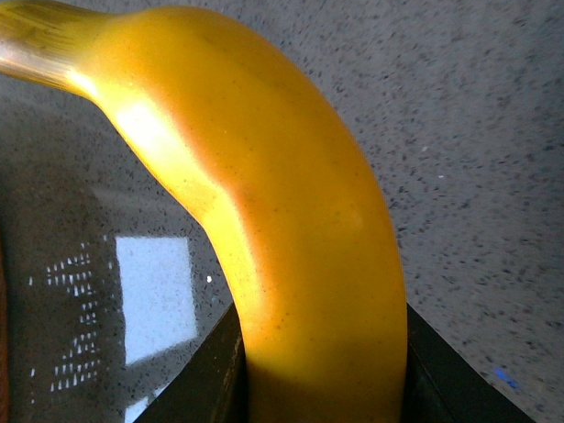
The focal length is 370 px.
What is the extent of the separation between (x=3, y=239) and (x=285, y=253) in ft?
1.14

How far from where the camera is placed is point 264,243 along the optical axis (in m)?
0.06

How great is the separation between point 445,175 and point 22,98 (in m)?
0.36

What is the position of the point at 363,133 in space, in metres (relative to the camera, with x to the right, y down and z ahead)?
(0.049, -0.047, 0.218)

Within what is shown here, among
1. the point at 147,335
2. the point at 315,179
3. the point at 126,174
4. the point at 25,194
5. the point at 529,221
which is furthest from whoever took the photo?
the point at 25,194

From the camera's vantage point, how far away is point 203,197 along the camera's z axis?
0.07 metres

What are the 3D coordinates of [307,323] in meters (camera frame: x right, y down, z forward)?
(0.005, 0.020, 0.064)

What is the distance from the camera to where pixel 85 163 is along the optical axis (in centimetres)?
29.3

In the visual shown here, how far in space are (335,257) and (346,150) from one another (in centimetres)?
2.0

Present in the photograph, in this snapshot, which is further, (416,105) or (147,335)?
(147,335)

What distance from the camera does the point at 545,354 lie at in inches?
6.75

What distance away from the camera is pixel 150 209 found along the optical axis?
10.37 inches

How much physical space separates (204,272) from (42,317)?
15.1 cm

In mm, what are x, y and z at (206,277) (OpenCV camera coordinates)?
(-49, 43, 240)

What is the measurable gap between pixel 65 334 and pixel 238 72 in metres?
0.29

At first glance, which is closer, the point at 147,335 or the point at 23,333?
the point at 147,335

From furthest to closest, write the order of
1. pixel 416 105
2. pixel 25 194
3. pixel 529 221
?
pixel 25 194 > pixel 416 105 > pixel 529 221

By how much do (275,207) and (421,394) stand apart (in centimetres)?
4.6

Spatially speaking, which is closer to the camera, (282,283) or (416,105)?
(282,283)

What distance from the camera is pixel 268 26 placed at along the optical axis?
0.829 ft

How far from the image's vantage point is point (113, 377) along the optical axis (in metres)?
0.26

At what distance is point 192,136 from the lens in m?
0.06

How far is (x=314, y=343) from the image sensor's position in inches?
2.53
